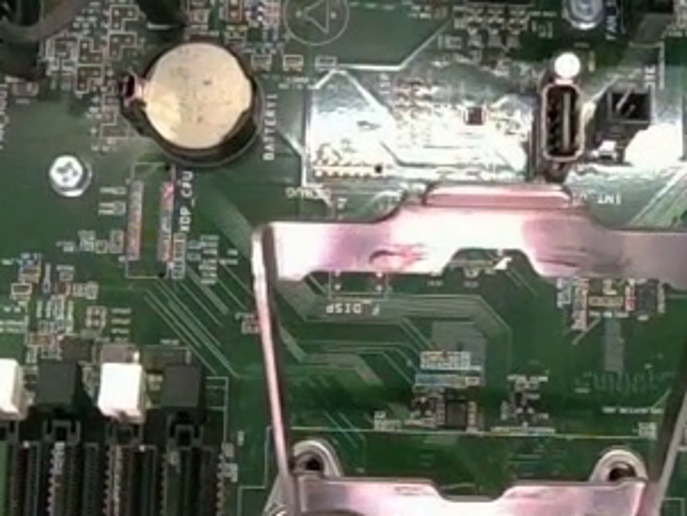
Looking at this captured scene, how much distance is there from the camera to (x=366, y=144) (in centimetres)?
17.2

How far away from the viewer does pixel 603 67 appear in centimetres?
17.2

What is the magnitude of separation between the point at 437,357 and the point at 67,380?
6.3cm

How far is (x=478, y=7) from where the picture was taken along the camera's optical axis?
0.577 feet

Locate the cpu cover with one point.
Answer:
(485, 247)

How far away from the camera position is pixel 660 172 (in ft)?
0.55

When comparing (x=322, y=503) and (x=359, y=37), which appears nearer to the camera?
(x=322, y=503)

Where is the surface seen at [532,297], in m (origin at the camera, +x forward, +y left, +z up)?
(0.164, -0.035, -0.007)

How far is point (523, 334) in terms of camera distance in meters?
0.16

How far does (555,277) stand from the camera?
6.53 inches

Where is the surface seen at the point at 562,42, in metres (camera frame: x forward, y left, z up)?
(0.174, -0.042, 0.041)

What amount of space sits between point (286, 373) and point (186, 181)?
40mm

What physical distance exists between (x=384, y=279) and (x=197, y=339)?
0.117ft

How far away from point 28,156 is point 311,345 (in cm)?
6.4

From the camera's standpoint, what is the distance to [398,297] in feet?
0.55

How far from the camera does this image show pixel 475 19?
0.18 meters
